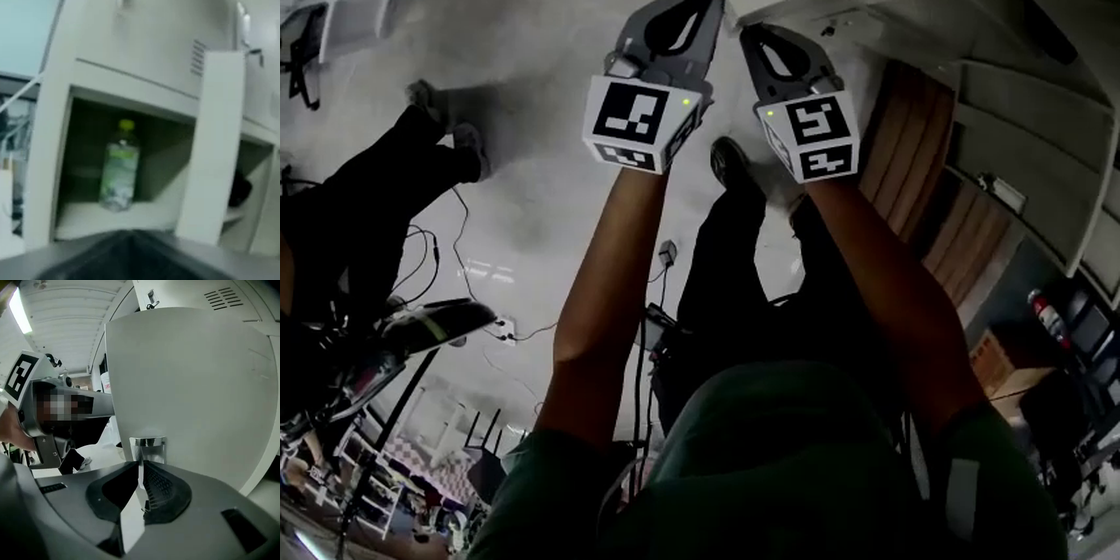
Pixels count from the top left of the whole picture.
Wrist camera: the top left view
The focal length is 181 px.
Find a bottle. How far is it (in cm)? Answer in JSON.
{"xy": [117, 164], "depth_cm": 35.5}
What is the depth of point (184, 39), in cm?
25.6
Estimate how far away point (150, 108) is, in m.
0.255
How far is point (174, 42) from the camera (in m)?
0.249
